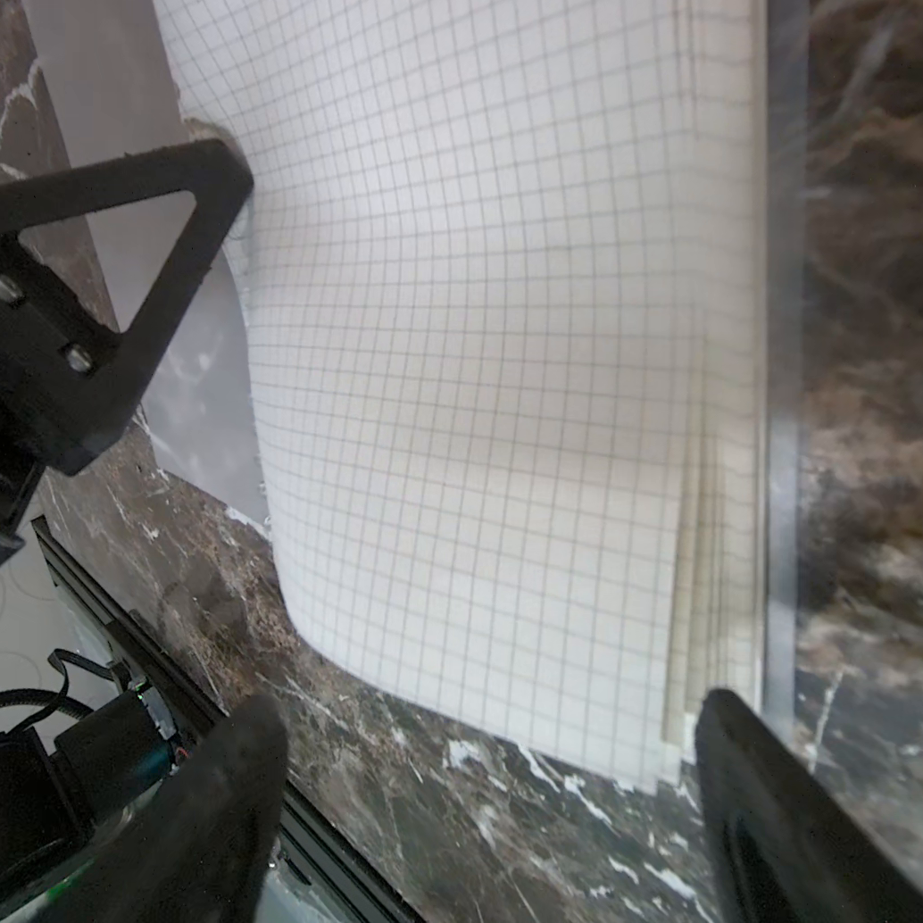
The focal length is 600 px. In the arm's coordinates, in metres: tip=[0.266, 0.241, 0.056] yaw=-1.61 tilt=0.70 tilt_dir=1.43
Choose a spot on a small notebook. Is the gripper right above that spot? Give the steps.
Small notebook: pixel (467, 39)
Where the gripper would land: (572, 638)
Offset right in the image ≈ -0.044 m
Offset up in the image ≈ 0.094 m
Image right, in the arm's axes = (cos(yaw), sin(yaw)) = (cos(-1.61), sin(-1.61)) = (-0.039, -0.999)
Image up, in the arm's axes = (-sin(yaw), cos(yaw)) = (0.999, -0.039)
Move = offset right · image right + offset up · image up = -0.044 · (-0.039, -0.999) + 0.094 · (0.999, -0.039) = (0.096, 0.040) m
Target = tip + move = (0.266, 0.241) + (0.096, 0.040) = (0.362, 0.281) m
Distance to move = √(0.096² + 0.040²) = 0.104 m
Lined up (within 0.02 m)? 0.104 ≥ 0.02, so no
